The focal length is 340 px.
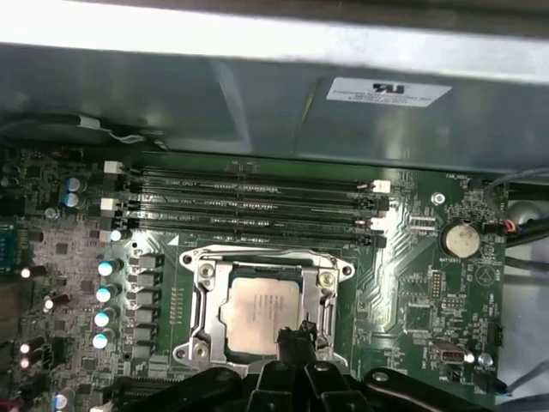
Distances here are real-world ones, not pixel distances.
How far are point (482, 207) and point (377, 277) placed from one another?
7.7cm

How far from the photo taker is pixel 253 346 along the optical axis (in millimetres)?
194

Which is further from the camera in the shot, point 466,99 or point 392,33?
point 466,99

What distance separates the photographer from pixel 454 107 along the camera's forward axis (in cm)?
10.1

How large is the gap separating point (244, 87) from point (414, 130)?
0.07 metres

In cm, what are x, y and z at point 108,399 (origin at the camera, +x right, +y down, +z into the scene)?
(-9.1, 10.4, 18.5)

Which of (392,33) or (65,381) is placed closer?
(392,33)

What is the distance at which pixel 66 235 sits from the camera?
0.659 feet

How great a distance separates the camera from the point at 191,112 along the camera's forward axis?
0.13 metres

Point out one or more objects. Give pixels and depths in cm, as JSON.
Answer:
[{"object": "socketed cpu", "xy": [262, 314], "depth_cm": 19.4}]

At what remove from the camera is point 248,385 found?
106 millimetres

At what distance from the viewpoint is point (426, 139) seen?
13.8 centimetres

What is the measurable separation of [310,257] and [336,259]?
1.6 centimetres

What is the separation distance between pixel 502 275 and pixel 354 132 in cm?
14.4

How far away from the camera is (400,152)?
6.46 inches

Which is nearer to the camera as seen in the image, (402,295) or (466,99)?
(466,99)

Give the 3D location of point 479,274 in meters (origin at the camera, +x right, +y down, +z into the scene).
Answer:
(0.125, 0.039, 0.205)

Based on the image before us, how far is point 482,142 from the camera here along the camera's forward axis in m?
0.14
